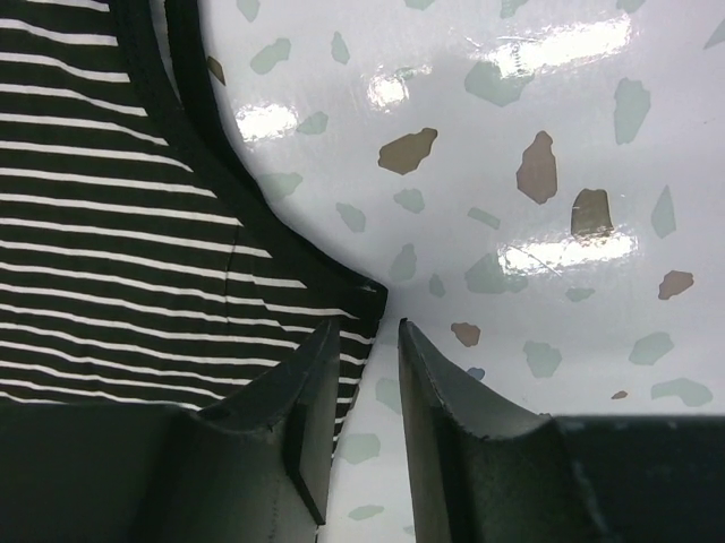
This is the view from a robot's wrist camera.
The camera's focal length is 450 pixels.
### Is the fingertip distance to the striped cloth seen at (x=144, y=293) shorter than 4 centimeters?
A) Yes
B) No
B) No

